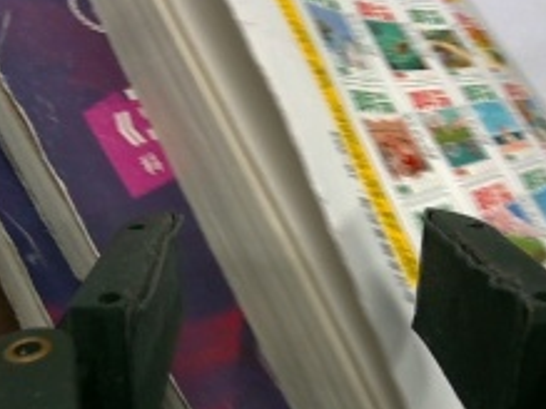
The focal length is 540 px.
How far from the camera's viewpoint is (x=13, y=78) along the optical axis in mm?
115

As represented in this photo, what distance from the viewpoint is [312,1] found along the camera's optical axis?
0.513 ft

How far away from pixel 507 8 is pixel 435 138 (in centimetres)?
26.4

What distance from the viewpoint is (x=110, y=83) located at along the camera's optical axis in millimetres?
134

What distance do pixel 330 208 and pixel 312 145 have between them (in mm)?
16

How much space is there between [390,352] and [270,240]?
33 mm

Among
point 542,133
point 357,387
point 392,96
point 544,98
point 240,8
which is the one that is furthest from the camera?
point 544,98

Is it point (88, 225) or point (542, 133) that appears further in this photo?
point (542, 133)

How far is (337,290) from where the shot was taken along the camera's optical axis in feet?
0.36

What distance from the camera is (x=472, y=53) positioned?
0.21m

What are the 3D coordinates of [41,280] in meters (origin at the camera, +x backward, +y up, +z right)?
(-0.108, -0.015, -0.047)

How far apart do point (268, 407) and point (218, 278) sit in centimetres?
3.0

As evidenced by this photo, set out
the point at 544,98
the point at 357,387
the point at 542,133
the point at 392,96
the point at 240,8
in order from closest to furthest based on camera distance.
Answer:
the point at 357,387, the point at 240,8, the point at 392,96, the point at 542,133, the point at 544,98

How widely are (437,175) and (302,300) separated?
65 millimetres

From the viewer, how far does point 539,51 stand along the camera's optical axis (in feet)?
1.20

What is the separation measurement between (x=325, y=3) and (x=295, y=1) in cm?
1.5

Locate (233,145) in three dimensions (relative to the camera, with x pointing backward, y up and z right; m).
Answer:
(-0.116, 0.013, -0.009)

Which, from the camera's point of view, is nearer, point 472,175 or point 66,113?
point 66,113

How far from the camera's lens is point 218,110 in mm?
119

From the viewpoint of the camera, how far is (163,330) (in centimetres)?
8.1

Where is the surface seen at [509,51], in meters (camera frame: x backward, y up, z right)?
(-0.340, 0.095, 0.146)

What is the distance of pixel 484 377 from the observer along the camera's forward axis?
3.09 inches
